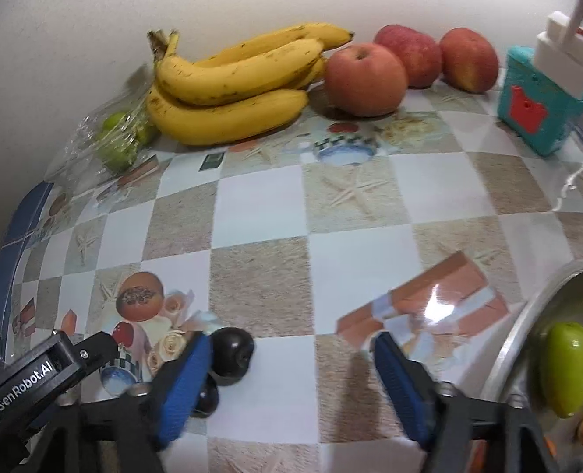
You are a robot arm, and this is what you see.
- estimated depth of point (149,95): 22.7 cm
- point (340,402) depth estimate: 11.6 cm
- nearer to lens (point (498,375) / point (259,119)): point (498,375)
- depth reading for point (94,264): 20.3 cm
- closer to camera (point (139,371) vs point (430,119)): point (139,371)
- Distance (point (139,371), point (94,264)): 12.1 cm
